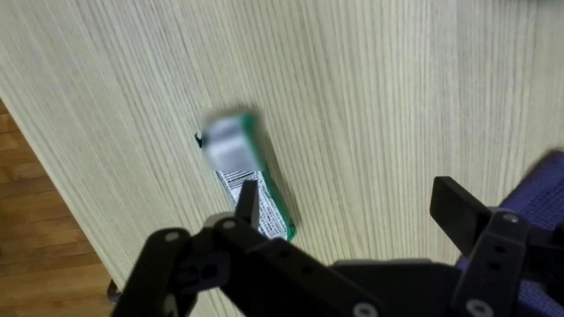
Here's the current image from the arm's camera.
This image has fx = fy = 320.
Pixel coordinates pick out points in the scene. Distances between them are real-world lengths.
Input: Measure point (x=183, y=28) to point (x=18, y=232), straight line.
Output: Roughly 143.8 cm.
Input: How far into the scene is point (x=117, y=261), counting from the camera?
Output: Maybe 33.1 cm.
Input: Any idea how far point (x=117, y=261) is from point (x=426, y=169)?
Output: Around 31.4 cm, point to point.
